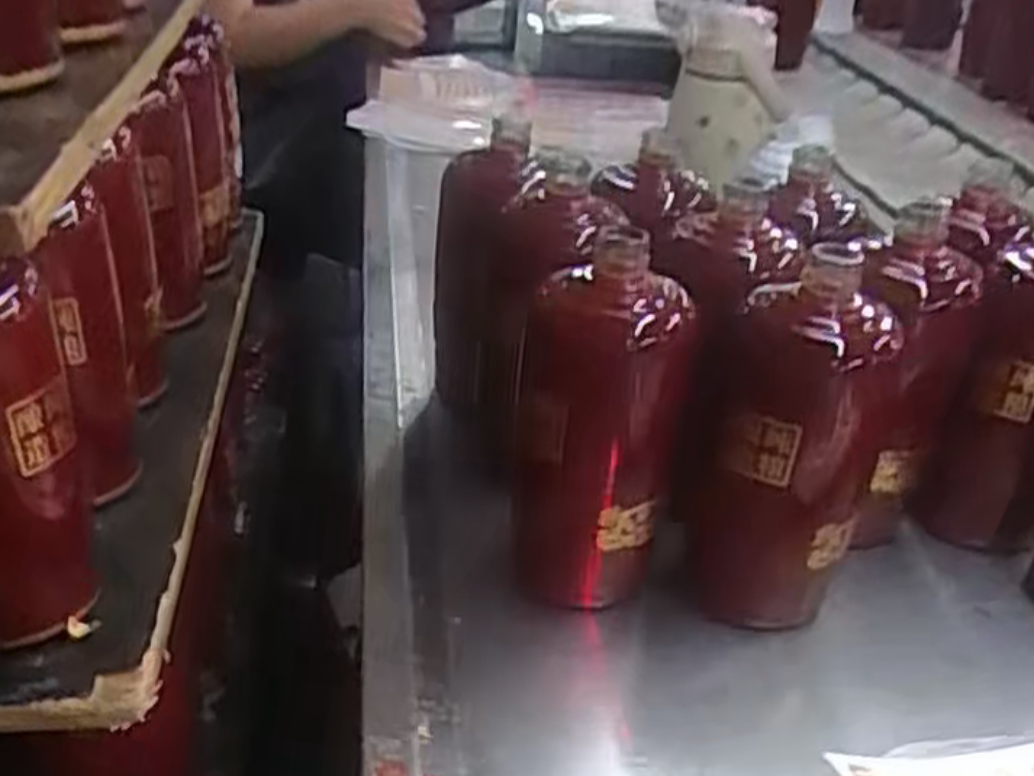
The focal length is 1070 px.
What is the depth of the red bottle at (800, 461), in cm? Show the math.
Edge pixels: (843, 244), (754, 630)
Physical size ≈ 20.2 cm
Size in the image = √((843 - 754)² + (630 - 244)²) = 396 px
Distance from the camera = focal length × physical size / size in the image = 1070 × 20.2 / 396 = 54.6 cm
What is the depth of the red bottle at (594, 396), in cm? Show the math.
Edge pixels: (627, 225), (572, 609)
Physical size ≈ 19.8 cm
Size in the image = √((627 - 572)² + (609 - 225)²) = 388 px
Distance from the camera = focal length × physical size / size in the image = 1070 × 19.8 / 388 = 54.6 cm
